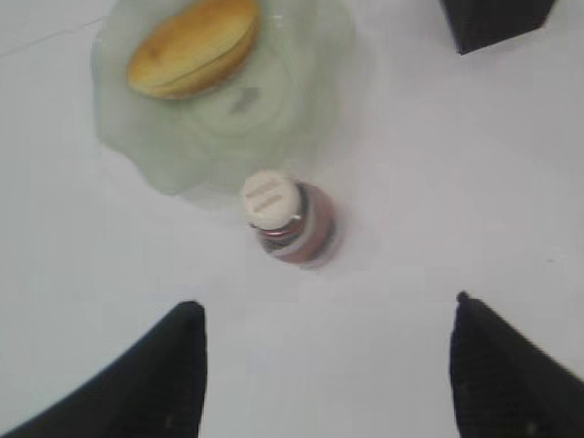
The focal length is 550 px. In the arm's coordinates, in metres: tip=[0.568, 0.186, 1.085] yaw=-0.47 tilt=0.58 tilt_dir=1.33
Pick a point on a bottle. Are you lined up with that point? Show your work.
Bottle: at (290, 213)
Spot straight below the gripper: (383, 314)
Gap right in the picture ≈ -0.043 m
Gap up in the picture ≈ 0.057 m
Picture right, in the arm's axes = (cos(yaw), sin(yaw)) = (cos(-0.47), sin(-0.47)) = (0.892, -0.453)
Picture up, in the arm's axes = (-sin(yaw), cos(yaw)) = (0.453, 0.892)
Move = gap right × picture right + gap up × picture up = -0.043 × (0.892, -0.453) + 0.057 × (0.453, 0.892) = (-0.013, 0.070) m
Target = tip + move = (0.568, 0.186) + (-0.013, 0.070) = (0.555, 0.256) m
Distance to move = √((-0.013)² + 0.070²) = 0.071 m
Lined up (within 0.02 m)? 0.071 ≥ 0.02, so no
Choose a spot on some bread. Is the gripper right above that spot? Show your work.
Bread: at (203, 44)
Spot straight below the gripper: (383, 314)
Gap right in the picture ≈ -0.136 m
Gap up in the picture ≈ 0.210 m
Picture right, in the arm's axes = (cos(yaw), sin(yaw)) = (cos(-0.47), sin(-0.47)) = (0.892, -0.453)
Picture up, in the arm's axes = (-sin(yaw), cos(yaw)) = (0.453, 0.892)
Move = gap right × picture right + gap up × picture up = -0.136 × (0.892, -0.453) + 0.210 × (0.453, 0.892) = (-0.026, 0.249) m
Target = tip + move = (0.568, 0.186) + (-0.026, 0.249) = (0.542, 0.435) m
Distance to move = √((-0.026)² + 0.249²) = 0.250 m
Lined up (within 0.02 m)? 0.250 ≥ 0.02, so no
